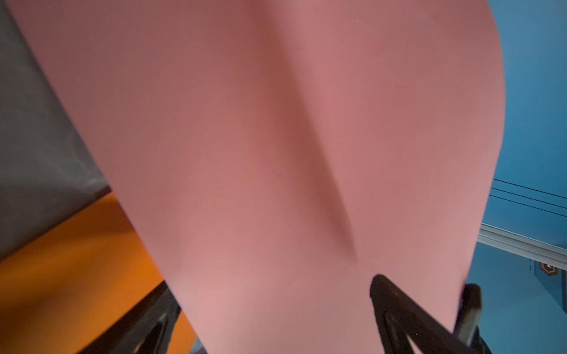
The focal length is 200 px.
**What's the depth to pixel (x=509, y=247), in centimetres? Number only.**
59.8

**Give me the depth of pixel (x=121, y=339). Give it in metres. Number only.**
0.060

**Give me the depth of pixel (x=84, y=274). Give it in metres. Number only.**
0.083

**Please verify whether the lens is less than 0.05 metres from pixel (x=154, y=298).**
no

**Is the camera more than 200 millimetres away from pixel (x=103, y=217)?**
no

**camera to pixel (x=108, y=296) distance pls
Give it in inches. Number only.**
3.8

